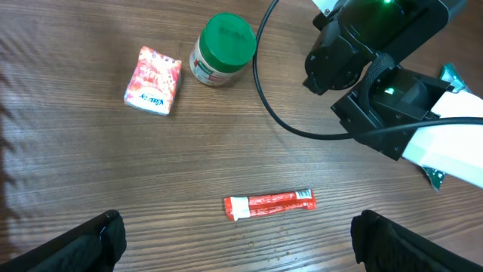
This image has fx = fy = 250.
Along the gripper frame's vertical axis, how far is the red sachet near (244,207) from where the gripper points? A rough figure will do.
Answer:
down by 7 in
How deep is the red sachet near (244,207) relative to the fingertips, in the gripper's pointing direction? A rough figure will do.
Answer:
about 8 in
